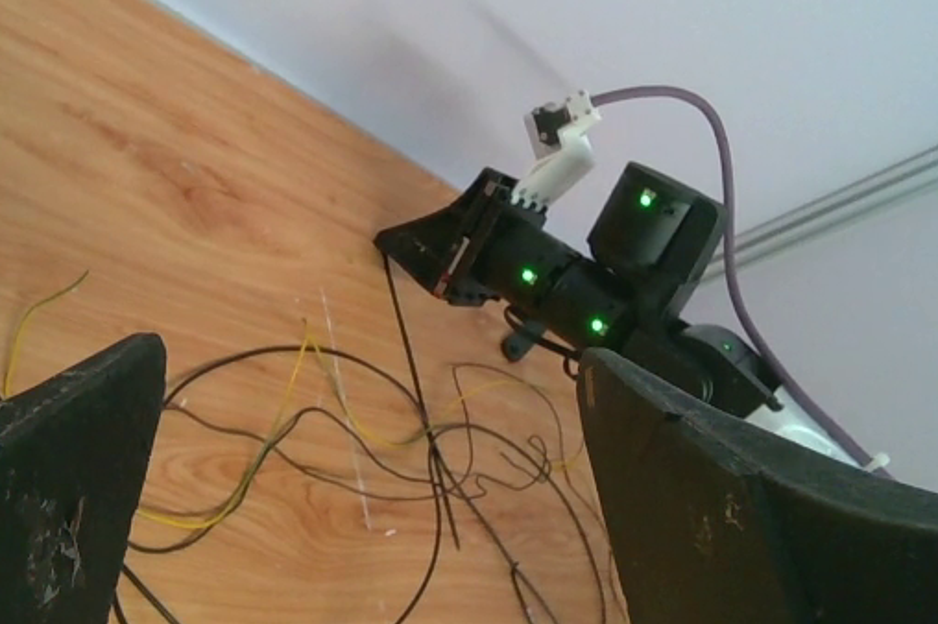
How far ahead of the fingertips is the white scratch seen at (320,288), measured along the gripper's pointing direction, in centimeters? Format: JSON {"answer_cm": 23.8}
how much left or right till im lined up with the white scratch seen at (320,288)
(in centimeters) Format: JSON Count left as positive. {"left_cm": 4.1}
